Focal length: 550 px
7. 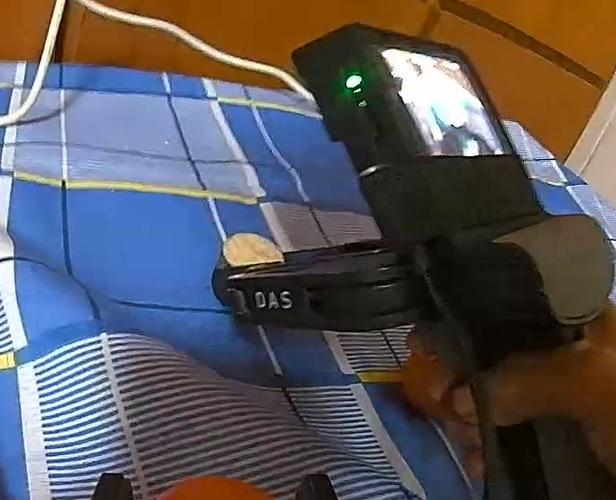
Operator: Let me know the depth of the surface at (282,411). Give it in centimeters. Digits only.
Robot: 22.6
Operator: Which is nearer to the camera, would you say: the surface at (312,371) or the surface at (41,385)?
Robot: surface at (41,385)
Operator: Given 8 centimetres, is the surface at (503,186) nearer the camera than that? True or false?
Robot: false
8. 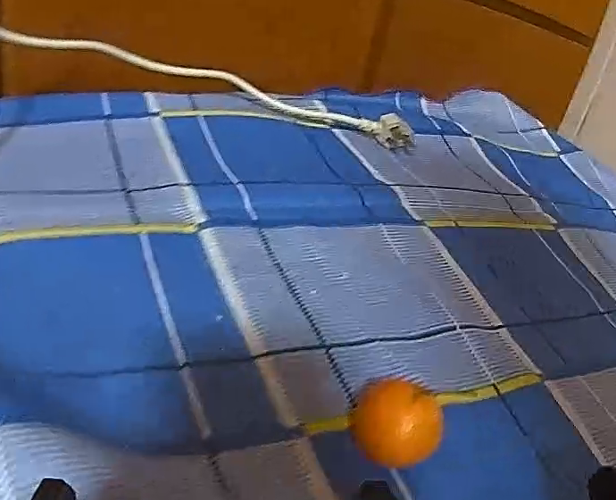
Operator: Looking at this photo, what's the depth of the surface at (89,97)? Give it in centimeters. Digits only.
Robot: 44.7
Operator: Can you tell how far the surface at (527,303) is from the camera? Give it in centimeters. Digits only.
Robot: 38.0
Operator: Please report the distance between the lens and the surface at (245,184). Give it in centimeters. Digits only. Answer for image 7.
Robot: 39.0
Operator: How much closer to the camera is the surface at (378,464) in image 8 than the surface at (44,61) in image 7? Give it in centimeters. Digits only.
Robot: 9.6
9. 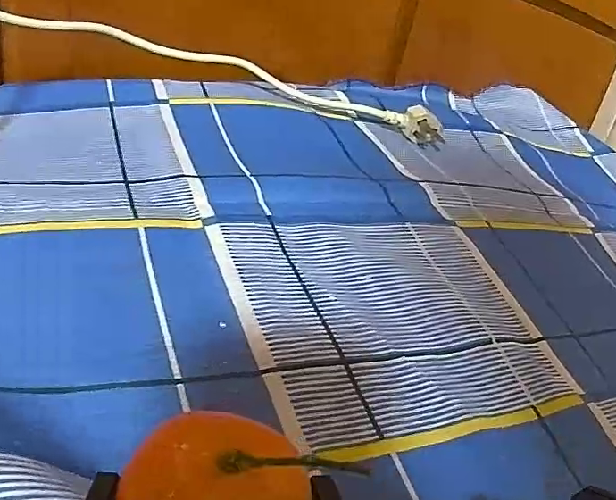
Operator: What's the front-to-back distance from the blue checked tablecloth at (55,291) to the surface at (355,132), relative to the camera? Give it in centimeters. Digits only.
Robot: 22.2
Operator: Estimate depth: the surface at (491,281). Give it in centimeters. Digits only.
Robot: 33.6
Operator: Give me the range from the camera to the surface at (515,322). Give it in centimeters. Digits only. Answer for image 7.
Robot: 14.3
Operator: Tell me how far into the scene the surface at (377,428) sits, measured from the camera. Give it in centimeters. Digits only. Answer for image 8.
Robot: 22.5
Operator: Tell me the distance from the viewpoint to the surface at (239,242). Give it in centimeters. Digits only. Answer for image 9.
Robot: 29.9
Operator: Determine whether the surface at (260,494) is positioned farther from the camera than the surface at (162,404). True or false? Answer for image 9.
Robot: false
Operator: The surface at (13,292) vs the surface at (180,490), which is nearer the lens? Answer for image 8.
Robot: surface at (180,490)
